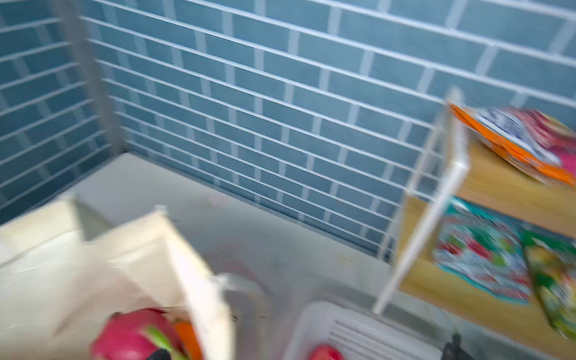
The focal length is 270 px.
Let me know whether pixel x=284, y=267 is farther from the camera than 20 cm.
Yep.
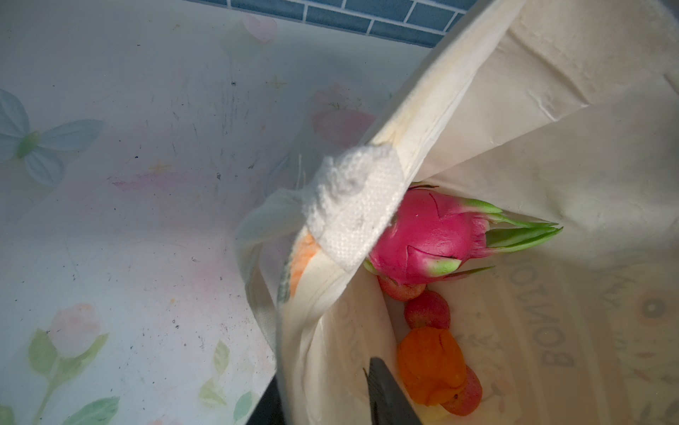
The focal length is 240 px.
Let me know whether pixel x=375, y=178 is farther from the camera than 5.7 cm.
Yep.
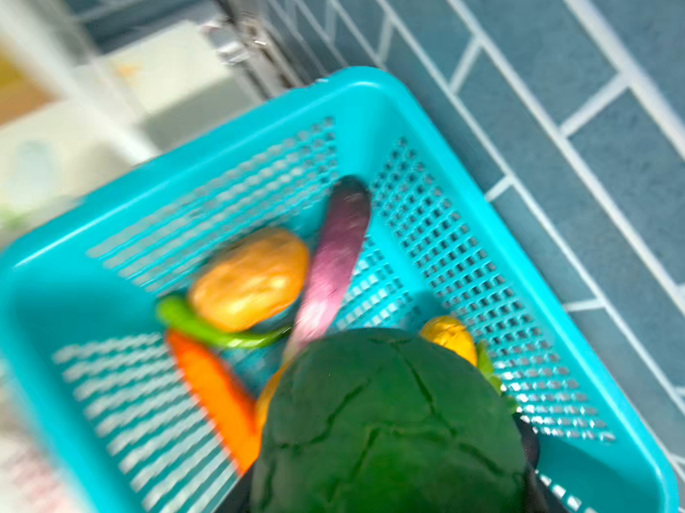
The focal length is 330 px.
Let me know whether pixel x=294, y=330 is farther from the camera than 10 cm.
Yep.
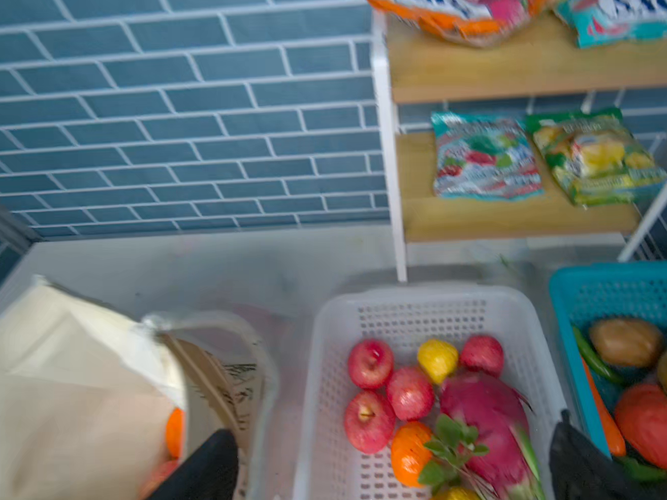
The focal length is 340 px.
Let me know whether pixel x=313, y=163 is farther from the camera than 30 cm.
Yep.
